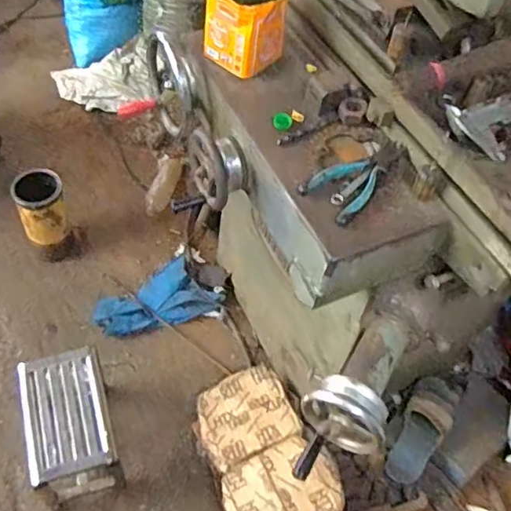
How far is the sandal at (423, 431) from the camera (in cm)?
147.1
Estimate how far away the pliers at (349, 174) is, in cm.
91.7
